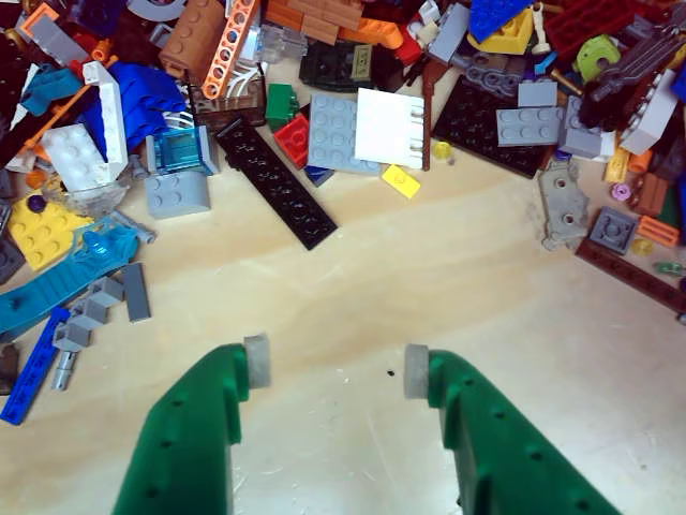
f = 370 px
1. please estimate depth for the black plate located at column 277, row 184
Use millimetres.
I'd estimate 198 millimetres.
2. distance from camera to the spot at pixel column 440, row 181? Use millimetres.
The camera is 207 millimetres from the spot at pixel column 440, row 181.
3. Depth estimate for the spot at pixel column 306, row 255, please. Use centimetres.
The spot at pixel column 306, row 255 sits about 20.0 centimetres away.
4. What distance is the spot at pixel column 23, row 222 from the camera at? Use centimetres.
Roughly 19.8 centimetres from the viewpoint.
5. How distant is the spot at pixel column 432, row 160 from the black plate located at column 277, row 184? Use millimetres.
Around 87 millimetres, point to point.
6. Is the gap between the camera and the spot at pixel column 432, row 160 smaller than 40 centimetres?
yes
